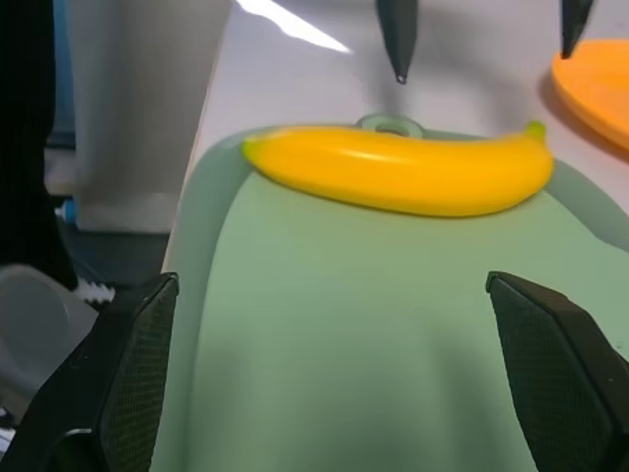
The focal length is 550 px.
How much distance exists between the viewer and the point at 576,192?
1.002 feet

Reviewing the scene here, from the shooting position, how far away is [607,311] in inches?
9.10

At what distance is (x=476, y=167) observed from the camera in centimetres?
26.5

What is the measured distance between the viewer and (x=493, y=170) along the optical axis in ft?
0.878

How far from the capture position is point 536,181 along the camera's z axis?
281 millimetres

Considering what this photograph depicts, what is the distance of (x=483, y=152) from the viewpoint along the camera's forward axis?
0.890 ft

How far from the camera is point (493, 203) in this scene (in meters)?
0.270
